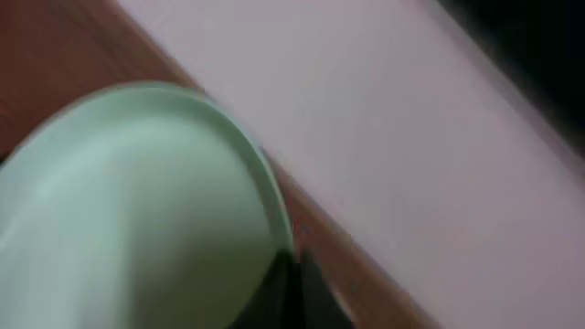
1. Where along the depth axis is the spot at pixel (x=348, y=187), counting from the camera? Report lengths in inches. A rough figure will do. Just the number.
22
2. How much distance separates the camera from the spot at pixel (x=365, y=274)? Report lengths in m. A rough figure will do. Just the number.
0.54
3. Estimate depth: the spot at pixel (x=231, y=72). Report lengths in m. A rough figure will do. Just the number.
0.54
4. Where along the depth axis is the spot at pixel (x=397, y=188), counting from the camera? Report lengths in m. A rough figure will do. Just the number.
0.52
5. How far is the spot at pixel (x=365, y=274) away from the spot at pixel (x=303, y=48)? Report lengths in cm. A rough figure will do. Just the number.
41
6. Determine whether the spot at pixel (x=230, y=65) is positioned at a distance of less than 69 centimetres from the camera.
Yes.
